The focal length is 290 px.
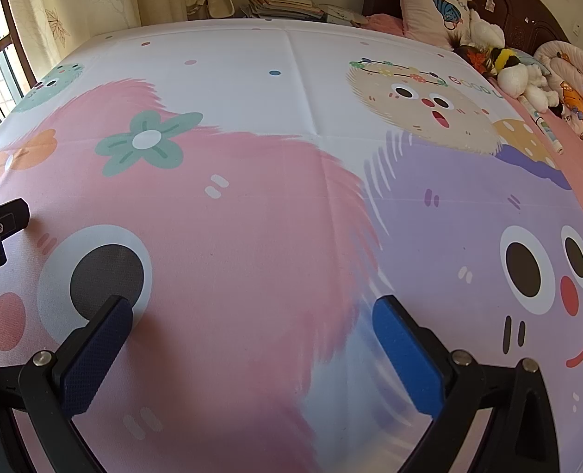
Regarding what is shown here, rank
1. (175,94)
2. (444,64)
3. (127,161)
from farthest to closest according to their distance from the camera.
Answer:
(444,64) > (175,94) > (127,161)

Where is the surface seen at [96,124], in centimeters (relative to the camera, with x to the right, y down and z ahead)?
(-15.1, -8.8, 17.1)

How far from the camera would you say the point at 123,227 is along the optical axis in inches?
5.13

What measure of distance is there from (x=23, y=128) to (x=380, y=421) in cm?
34.8

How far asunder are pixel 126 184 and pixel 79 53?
32.5cm

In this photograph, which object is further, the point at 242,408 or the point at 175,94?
the point at 175,94

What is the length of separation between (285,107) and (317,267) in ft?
0.431

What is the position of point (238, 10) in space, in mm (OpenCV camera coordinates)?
(-168, -822, 777)

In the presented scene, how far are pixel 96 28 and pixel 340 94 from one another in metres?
0.417

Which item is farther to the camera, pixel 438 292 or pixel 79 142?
pixel 79 142

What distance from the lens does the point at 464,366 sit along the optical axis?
0.213 ft

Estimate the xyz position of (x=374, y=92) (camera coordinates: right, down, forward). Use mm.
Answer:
(80, -132, 232)

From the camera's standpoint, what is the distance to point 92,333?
7.0cm

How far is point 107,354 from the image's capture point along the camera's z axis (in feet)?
0.257

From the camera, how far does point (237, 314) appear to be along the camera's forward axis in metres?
0.117

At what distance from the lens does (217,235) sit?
0.136 meters

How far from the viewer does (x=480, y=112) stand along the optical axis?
0.257 meters

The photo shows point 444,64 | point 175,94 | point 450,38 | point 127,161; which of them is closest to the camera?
point 127,161

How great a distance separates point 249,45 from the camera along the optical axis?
267 mm

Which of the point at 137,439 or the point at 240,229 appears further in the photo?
the point at 240,229

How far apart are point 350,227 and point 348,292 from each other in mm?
36

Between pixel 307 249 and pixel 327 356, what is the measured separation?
5.2 cm

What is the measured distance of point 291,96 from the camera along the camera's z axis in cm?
21.0
